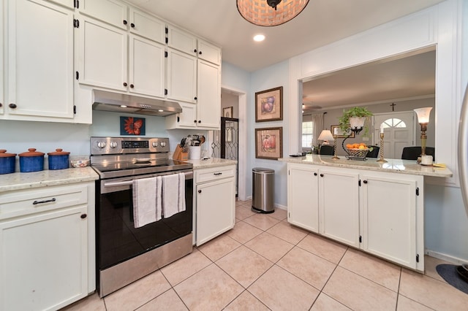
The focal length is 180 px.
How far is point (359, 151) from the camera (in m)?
2.31
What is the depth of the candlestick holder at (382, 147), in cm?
218.9
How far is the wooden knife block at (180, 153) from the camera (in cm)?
232.0
